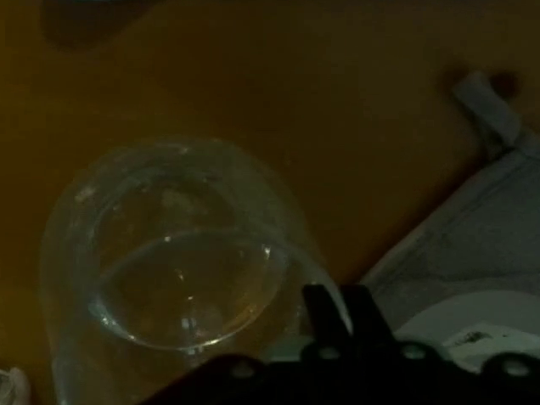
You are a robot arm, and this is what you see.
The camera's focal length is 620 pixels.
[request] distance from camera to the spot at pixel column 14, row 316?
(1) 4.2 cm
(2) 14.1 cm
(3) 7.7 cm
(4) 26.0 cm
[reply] 4
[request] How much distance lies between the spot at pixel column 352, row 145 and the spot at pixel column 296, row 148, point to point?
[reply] 2.3 cm
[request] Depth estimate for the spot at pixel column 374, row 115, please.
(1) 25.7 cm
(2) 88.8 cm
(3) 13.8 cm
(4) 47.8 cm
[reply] 1
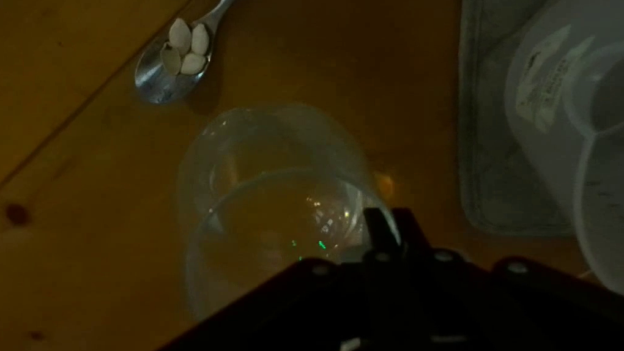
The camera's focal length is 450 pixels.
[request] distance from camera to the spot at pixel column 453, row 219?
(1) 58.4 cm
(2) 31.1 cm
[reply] 2
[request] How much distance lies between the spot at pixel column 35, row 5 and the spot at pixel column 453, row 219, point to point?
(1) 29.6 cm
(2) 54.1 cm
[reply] 1
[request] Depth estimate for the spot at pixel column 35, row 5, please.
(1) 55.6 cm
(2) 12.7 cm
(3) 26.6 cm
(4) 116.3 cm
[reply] 3
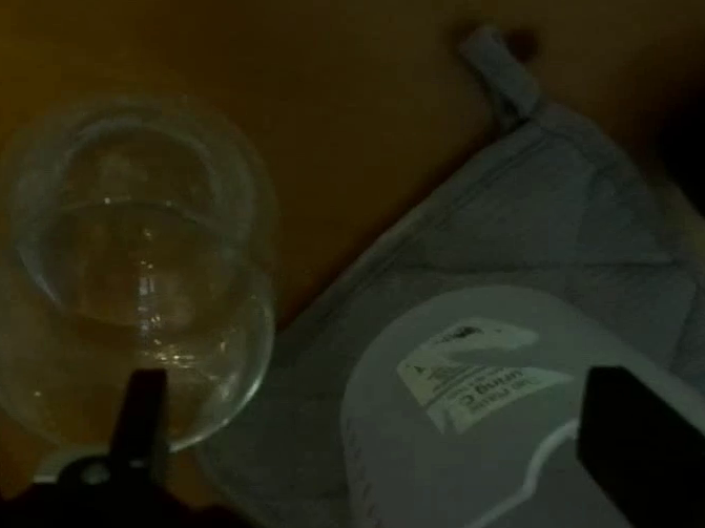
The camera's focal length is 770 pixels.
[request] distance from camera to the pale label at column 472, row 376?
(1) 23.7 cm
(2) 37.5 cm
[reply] 1
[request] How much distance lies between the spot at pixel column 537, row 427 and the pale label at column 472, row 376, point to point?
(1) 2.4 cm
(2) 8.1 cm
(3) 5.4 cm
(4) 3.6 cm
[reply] 4
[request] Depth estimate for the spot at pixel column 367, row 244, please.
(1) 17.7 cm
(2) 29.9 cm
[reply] 2
